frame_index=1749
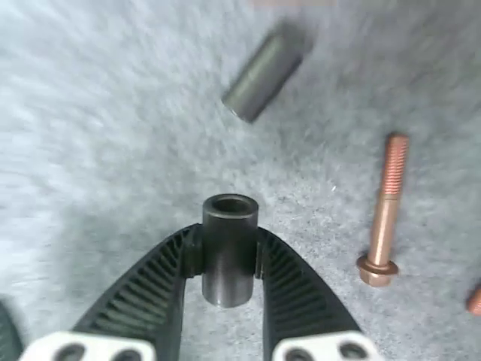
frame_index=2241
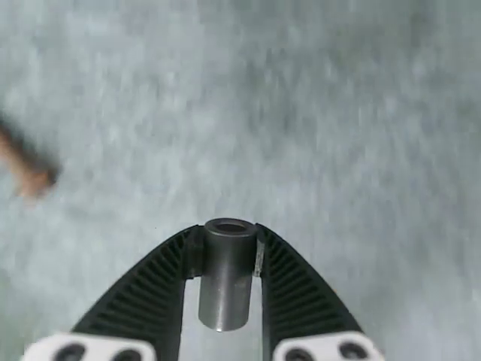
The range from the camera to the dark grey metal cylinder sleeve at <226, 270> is 4.6 in.
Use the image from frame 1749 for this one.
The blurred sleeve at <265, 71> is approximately 0.7 in in width.
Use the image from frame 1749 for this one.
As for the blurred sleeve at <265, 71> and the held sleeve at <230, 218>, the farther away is the blurred sleeve.
